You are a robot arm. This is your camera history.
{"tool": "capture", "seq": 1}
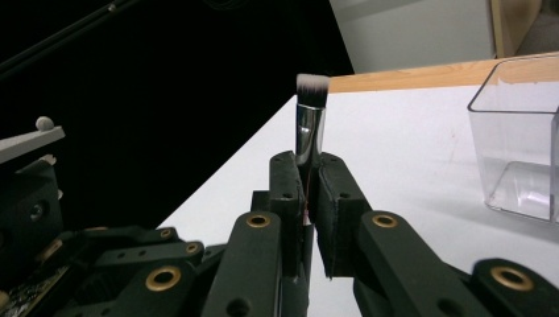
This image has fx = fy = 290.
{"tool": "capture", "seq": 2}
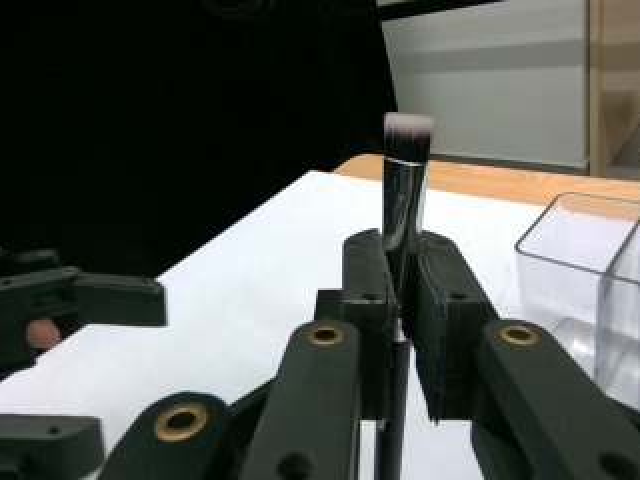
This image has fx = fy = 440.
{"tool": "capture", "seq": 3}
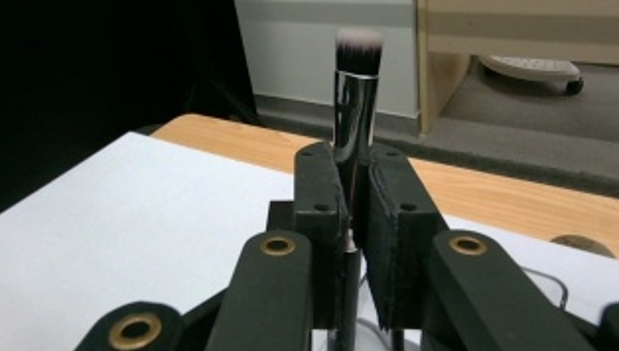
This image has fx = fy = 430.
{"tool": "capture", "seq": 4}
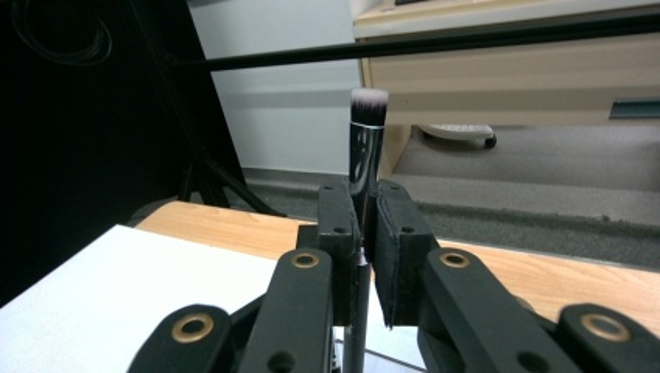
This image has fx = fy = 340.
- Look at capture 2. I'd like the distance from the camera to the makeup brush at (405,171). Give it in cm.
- 8.7 cm
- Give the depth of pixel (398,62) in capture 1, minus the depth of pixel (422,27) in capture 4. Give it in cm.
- 47.2 cm
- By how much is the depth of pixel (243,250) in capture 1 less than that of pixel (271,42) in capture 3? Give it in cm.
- 161.4 cm
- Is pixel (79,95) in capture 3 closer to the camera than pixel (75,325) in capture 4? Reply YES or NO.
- NO
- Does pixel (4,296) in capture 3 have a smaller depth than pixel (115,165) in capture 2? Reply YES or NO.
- YES
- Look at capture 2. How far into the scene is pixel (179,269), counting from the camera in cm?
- 52.2 cm
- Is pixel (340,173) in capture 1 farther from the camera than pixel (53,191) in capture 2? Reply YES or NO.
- NO
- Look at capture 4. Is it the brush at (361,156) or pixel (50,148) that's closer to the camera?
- the brush at (361,156)
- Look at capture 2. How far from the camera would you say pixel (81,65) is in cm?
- 107.7 cm
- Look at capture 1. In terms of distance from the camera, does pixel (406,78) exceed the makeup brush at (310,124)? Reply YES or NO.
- YES
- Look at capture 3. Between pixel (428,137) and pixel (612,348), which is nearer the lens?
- pixel (612,348)
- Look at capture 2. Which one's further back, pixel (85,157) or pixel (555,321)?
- pixel (85,157)
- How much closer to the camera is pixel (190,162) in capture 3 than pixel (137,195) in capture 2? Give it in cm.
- 70.5 cm
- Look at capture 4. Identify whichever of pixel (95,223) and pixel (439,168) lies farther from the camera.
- pixel (439,168)
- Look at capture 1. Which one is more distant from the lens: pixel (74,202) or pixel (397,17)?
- pixel (397,17)
